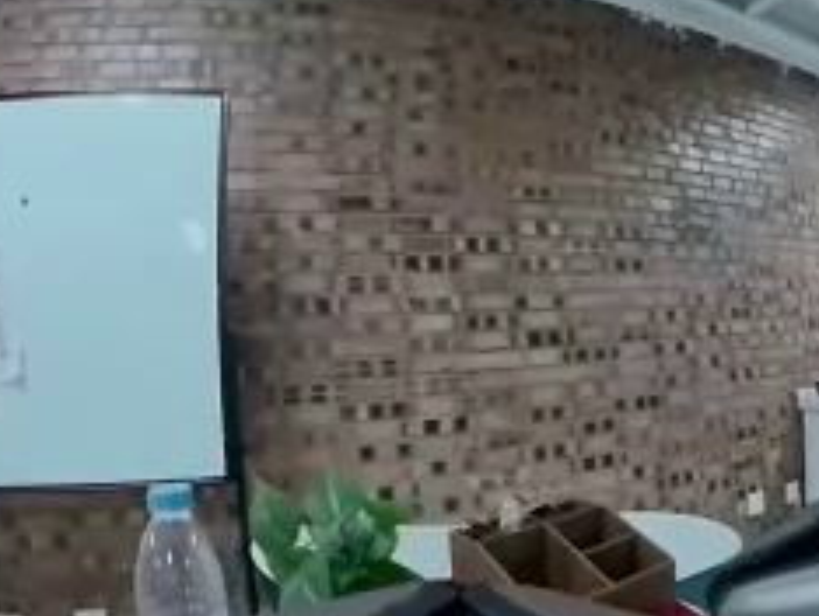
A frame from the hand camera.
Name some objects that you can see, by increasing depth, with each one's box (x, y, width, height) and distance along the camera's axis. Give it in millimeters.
1. green potted plant: [252, 476, 168, 133], 480 mm
2. brown cardboard box: [452, 500, 224, 116], 612 mm

